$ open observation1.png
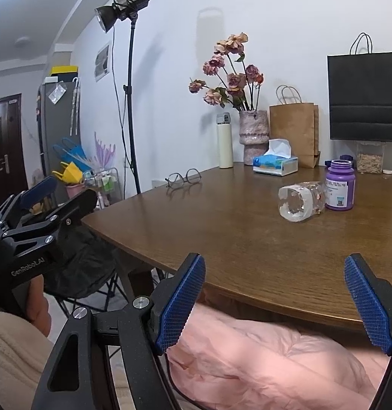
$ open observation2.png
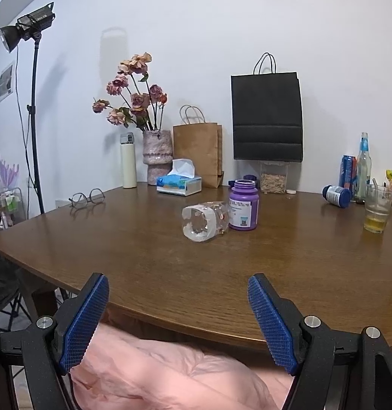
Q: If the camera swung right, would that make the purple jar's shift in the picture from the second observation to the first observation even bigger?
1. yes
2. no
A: 2.
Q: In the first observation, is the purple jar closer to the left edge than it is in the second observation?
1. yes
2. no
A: 2.
